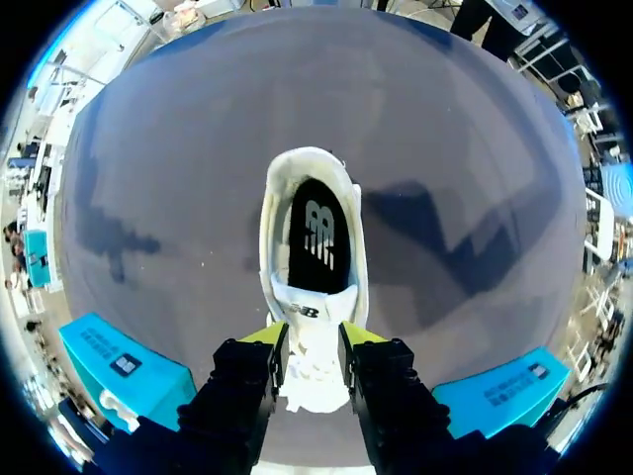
How far is the spot at pixel x=344, y=199 away from the spot at pixel x=394, y=150? Use centimeters.
13.5
Which object lies further away from the lens, the dark insole at pixel x=316, y=238 or the spot at pixel x=381, y=228?
spot at pixel x=381, y=228
the depth at the spot at pixel x=230, y=281? Use centimeters.
23.7
The spot at pixel x=394, y=150 — depth? Use centimeters.
21.0
